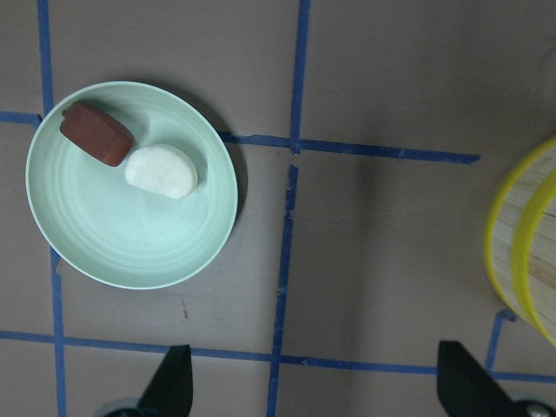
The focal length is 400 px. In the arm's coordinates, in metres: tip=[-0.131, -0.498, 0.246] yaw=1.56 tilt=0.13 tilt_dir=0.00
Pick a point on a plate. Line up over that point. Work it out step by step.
Plate: at (128, 236)
Going straight down, the gripper lands at: (292, 207)
Gap right in the picture: about -0.170 m
Gap up in the picture: about -0.029 m
Picture right, in the arm's axes = (cos(yaw), sin(yaw)) = (cos(1.56), sin(1.56)) = (0.011, 1.000)
Picture up, in the arm's axes = (-sin(yaw), cos(yaw)) = (-1.000, 0.011)
Move = gap right * picture right + gap up * picture up = -0.170 * (0.011, 1.000) + (-0.029) * (-1.000, 0.011) = (0.027, -0.170) m
Target = tip + move = (-0.131, -0.498) + (0.027, -0.170) = (-0.104, -0.668) m
Distance to move = sqrt(0.027^2 + (-0.170)^2) = 0.172 m
Lined up before moving (within 0.02 m)? 0.172 >= 0.02, so no
